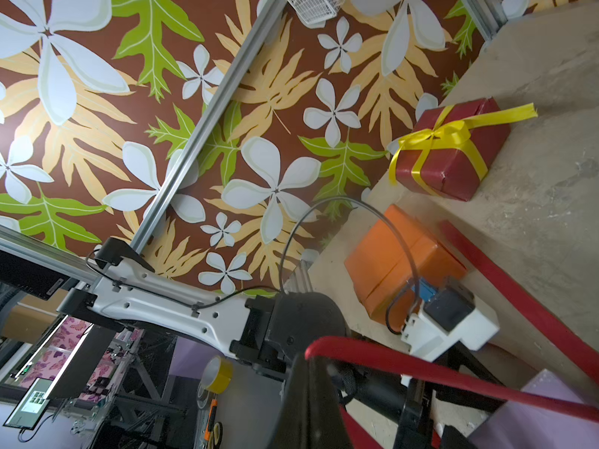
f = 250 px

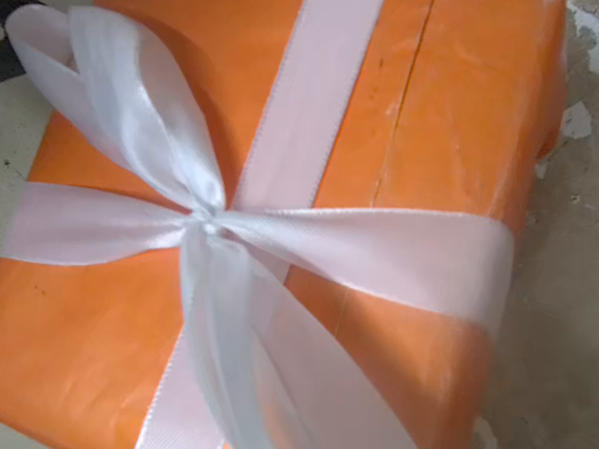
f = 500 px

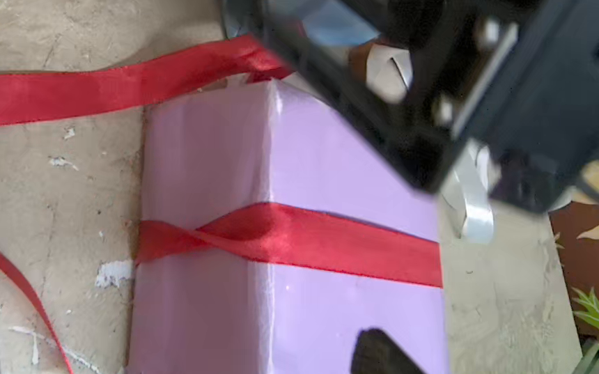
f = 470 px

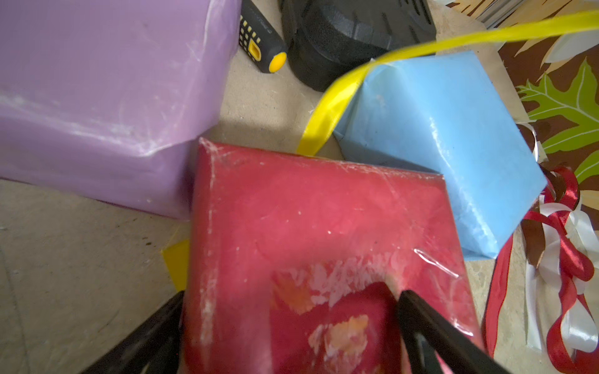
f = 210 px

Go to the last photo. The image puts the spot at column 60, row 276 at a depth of 4.1 inches.
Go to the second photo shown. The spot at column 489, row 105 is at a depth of 4.3 inches.
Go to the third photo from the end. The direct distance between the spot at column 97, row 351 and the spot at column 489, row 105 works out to 4.2 inches.
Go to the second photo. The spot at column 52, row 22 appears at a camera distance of 6.0 inches.
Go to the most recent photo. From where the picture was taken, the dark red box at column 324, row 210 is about 3.3 inches away.
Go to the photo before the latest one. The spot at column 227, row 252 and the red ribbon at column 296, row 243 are 1.0 inches apart.
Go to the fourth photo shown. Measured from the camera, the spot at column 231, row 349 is 2.4 inches away.
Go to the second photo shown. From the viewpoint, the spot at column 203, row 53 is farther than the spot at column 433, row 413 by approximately 1.9 inches.
